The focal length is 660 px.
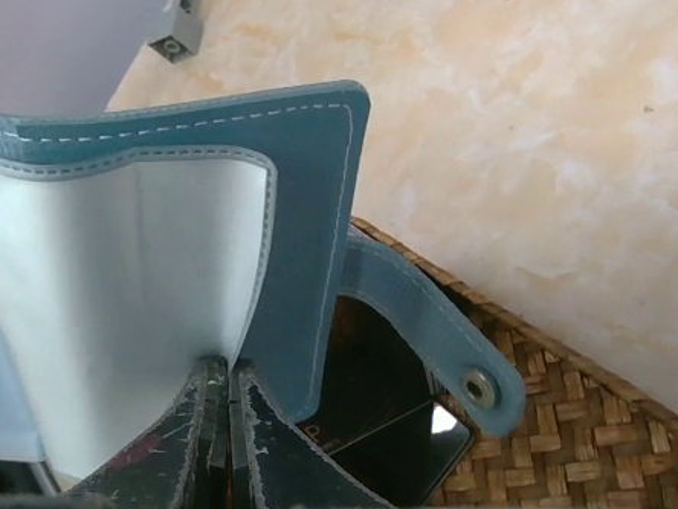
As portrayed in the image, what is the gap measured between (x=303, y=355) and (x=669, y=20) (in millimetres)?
282

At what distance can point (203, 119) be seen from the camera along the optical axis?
0.12 m

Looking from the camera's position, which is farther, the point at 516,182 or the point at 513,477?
the point at 516,182

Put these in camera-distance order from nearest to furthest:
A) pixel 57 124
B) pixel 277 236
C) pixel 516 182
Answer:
pixel 57 124
pixel 277 236
pixel 516 182

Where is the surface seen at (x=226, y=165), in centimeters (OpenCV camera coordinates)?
(-2.1, -1.6, 12.1)

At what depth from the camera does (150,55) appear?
23.92 inches

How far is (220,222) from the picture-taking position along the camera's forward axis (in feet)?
0.41

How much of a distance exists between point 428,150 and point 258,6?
0.754ft

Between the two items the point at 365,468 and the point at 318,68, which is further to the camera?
the point at 318,68

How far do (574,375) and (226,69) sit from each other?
0.36 m

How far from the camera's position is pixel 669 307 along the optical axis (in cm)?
29.6

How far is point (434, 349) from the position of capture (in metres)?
0.17

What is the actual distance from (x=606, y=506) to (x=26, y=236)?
0.839ft

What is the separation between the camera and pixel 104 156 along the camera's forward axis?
11.0cm

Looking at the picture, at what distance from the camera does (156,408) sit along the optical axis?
142 millimetres

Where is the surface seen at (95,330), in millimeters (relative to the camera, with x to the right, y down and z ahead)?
(-48, 15, 125)

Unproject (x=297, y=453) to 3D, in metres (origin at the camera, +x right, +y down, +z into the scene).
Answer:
(-0.006, 0.028, 0.091)

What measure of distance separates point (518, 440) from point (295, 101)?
0.23 m

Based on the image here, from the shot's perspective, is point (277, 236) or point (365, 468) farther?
point (365, 468)

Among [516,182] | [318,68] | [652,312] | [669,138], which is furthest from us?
[318,68]

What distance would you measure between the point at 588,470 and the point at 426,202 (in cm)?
16.1

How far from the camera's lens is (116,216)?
4.54 inches

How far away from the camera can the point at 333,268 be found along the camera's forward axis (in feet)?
0.48
